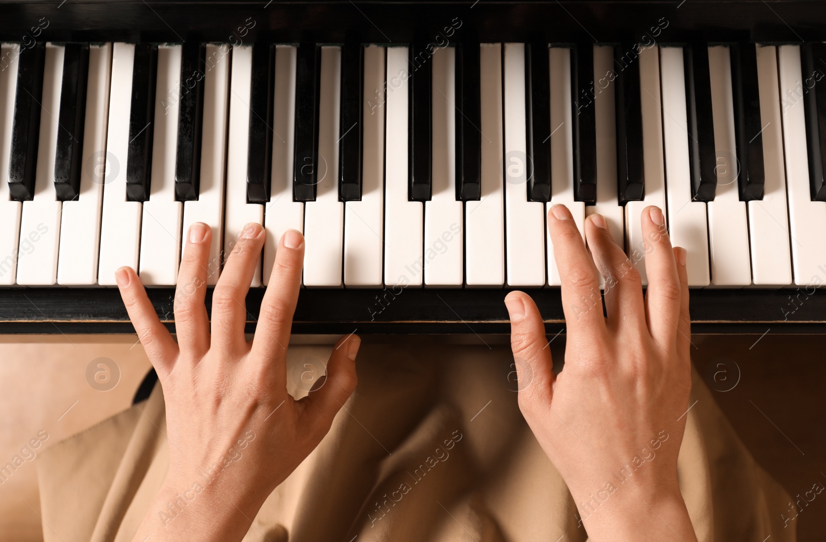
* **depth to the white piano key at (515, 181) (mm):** 332
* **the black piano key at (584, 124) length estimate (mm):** 93
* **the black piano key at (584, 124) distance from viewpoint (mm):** 330
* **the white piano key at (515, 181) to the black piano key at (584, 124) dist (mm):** 52
